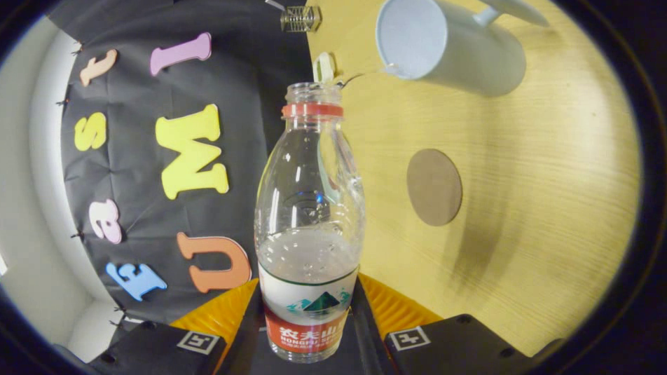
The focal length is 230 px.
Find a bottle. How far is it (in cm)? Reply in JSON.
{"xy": [312, 209], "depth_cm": 9.7}
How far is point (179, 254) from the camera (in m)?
0.758
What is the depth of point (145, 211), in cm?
72.1
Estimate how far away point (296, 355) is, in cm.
11.4
